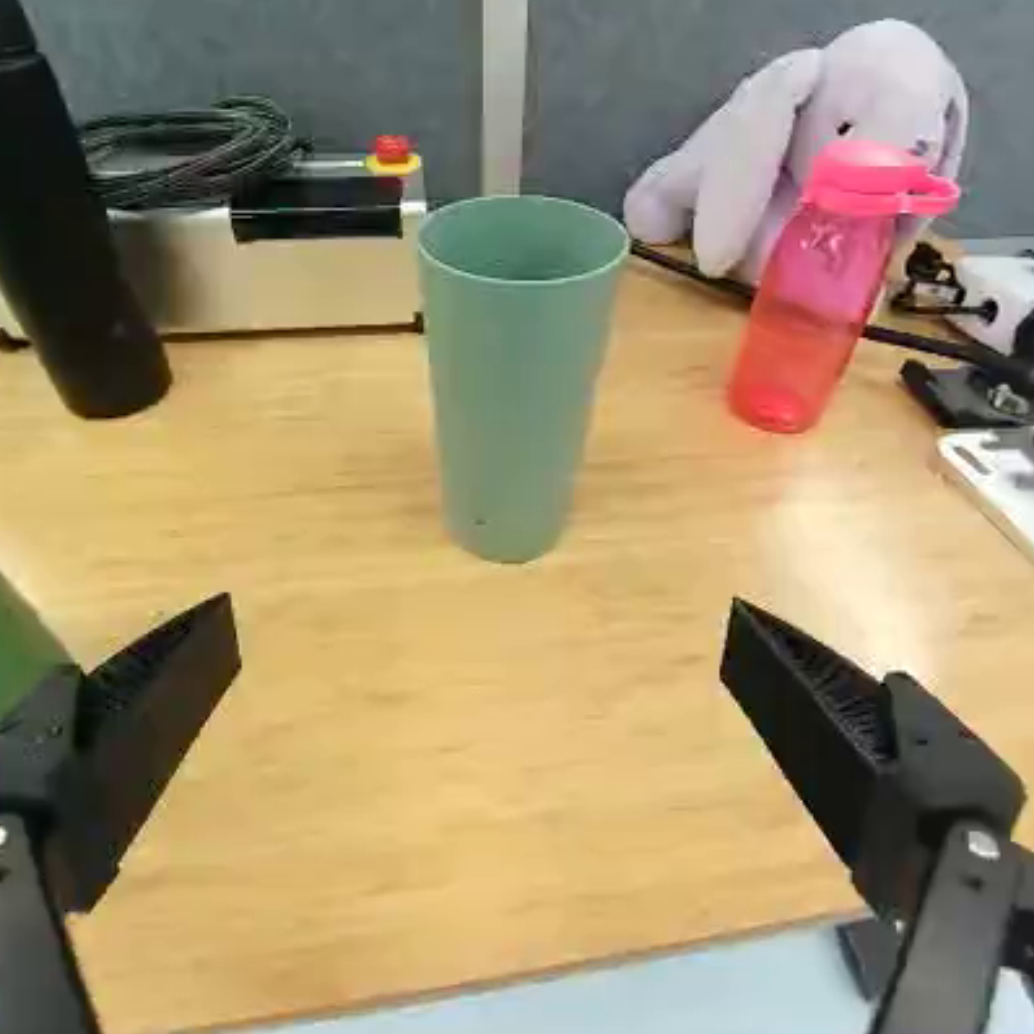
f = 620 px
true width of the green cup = 2.9 in.
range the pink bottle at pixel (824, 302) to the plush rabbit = 7.2 in.
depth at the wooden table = 10.1 in.
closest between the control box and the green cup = The green cup.
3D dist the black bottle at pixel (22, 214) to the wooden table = 14.2 in.
